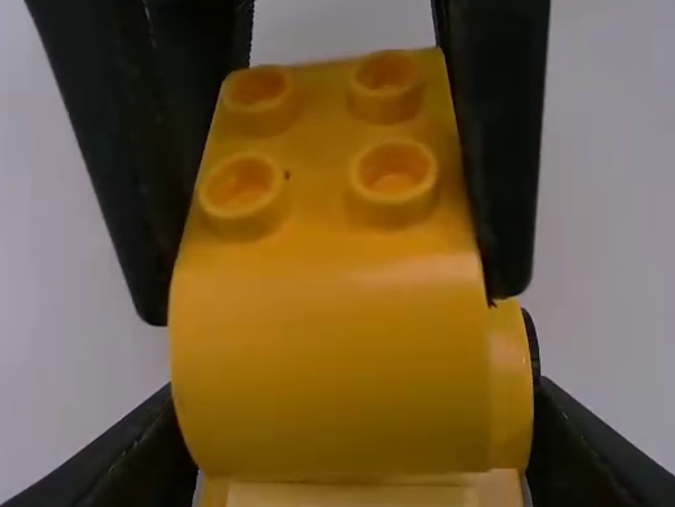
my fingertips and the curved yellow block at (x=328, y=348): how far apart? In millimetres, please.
46 mm
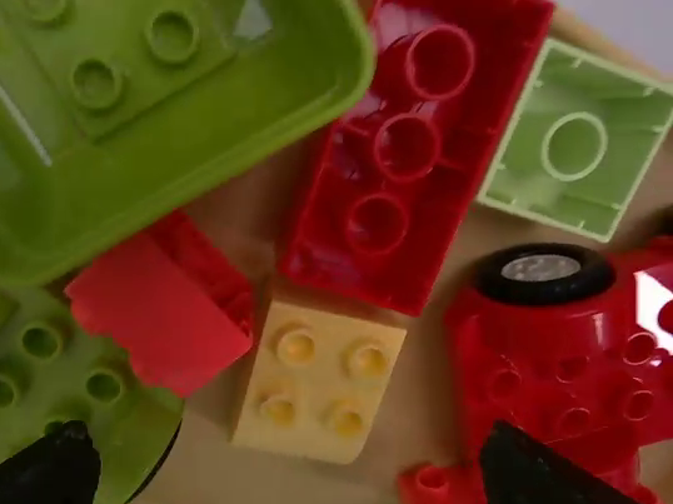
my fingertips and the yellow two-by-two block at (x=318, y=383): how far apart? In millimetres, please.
25 mm
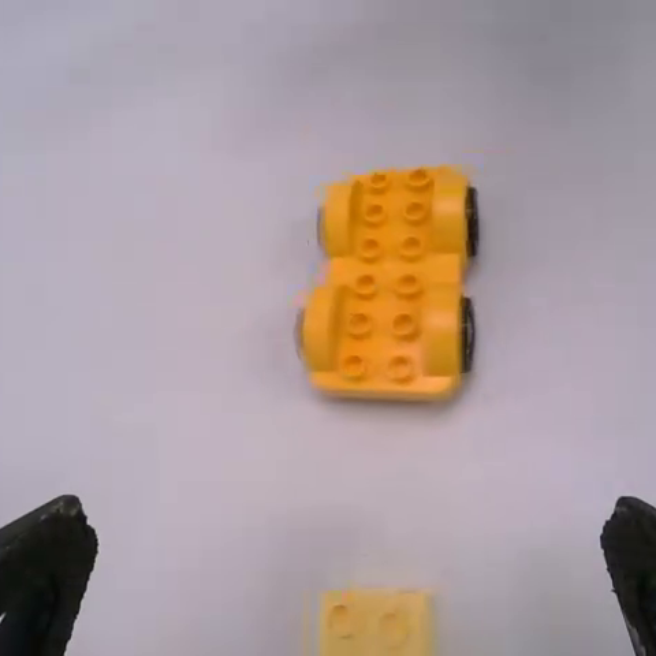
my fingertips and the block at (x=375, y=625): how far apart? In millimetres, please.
76 mm
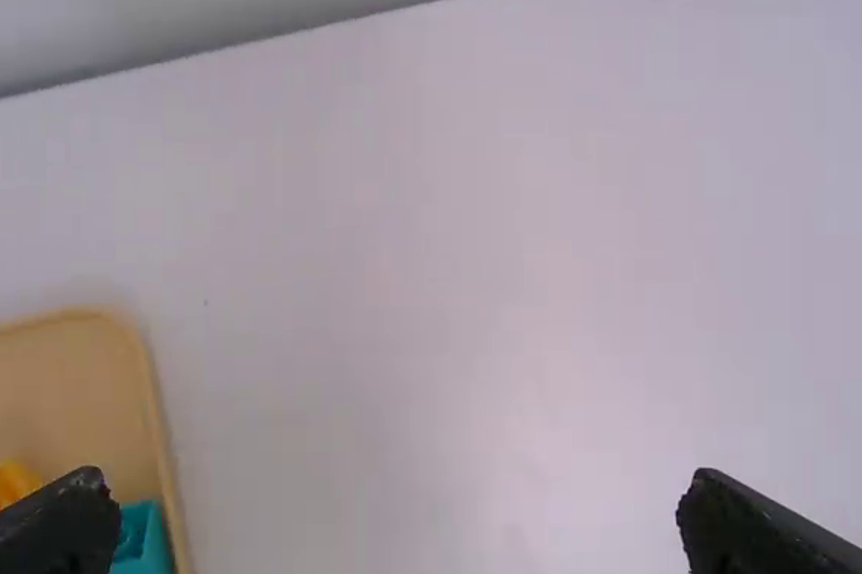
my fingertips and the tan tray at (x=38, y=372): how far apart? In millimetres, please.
260 mm
